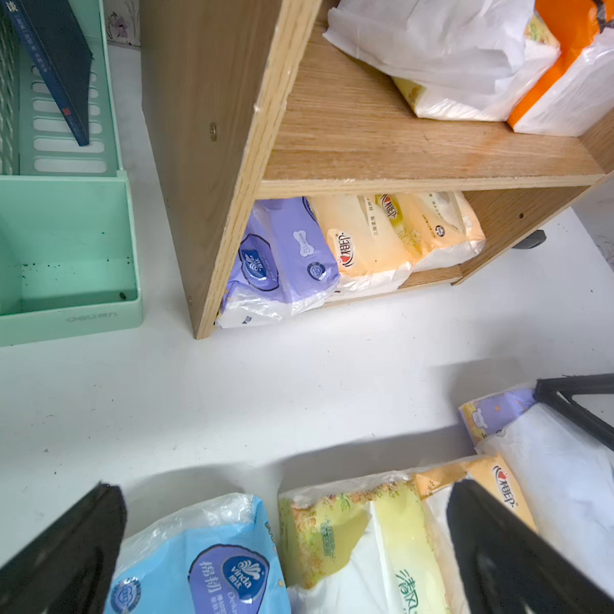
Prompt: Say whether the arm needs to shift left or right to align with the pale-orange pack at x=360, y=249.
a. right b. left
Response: a

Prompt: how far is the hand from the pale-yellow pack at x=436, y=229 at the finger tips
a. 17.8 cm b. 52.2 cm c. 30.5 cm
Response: c

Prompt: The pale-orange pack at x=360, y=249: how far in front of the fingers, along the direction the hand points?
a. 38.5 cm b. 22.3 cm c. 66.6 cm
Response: b

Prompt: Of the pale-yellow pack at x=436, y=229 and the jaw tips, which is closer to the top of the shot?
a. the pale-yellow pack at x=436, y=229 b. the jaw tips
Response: a

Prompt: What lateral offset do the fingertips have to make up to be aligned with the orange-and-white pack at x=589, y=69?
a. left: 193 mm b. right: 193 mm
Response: b

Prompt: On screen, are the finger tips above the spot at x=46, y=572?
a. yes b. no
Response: a

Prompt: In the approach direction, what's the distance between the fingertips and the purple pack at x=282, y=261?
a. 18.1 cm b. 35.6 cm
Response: a

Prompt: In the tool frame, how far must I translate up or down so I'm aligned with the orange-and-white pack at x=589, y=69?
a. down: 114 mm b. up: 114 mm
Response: b

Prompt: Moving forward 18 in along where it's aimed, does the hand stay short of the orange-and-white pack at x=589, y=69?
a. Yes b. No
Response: b

